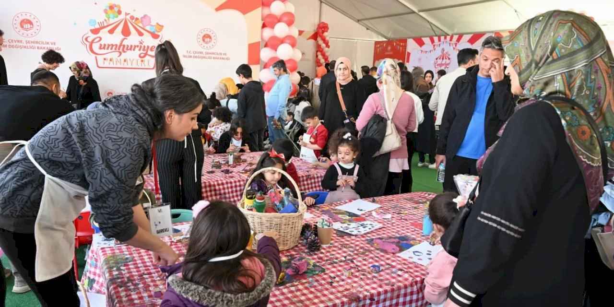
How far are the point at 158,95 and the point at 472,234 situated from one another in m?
1.03

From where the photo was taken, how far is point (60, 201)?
140cm

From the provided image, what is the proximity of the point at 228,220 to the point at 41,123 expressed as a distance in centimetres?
152

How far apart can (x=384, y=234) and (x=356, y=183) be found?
1117 mm

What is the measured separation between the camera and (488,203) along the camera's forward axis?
104 centimetres

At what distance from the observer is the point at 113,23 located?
7.29 metres

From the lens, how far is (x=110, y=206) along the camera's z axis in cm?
128

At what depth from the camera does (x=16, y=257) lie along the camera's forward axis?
156cm

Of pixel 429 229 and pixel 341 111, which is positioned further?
pixel 341 111

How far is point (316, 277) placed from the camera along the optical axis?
1627 mm

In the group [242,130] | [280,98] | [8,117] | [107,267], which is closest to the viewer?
[107,267]

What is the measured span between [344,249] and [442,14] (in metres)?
9.39

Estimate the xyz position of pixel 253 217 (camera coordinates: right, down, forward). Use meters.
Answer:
(-0.23, 0.28, 1.76)

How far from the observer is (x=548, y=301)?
1113 millimetres

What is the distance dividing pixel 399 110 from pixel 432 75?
4.86m

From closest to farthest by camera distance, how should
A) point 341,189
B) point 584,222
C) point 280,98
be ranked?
point 584,222, point 341,189, point 280,98

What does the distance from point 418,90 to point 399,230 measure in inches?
201

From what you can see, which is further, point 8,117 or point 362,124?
point 362,124

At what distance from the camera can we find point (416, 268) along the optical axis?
1.75 m

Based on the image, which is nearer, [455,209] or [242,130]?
[455,209]

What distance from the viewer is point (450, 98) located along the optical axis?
3.13m

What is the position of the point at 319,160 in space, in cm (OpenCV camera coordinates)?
(13, 7, 408)

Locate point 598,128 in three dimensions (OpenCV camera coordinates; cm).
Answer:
(77, -7, 108)
